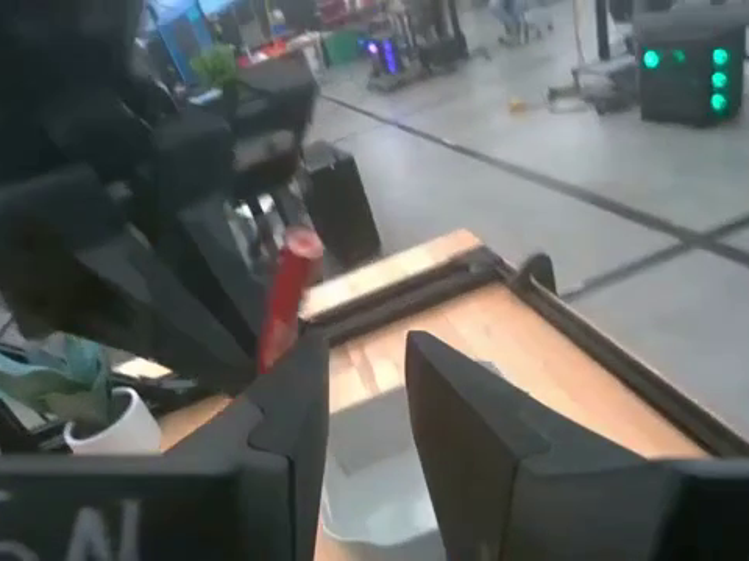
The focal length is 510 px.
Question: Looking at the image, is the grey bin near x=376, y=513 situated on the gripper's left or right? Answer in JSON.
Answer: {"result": "right"}

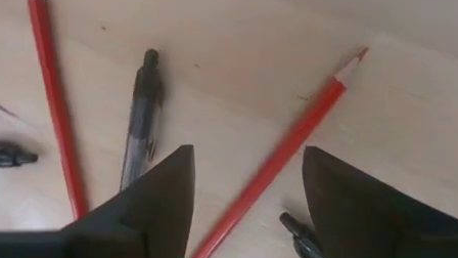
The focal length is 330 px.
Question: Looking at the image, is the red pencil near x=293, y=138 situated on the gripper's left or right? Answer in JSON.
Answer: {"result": "right"}

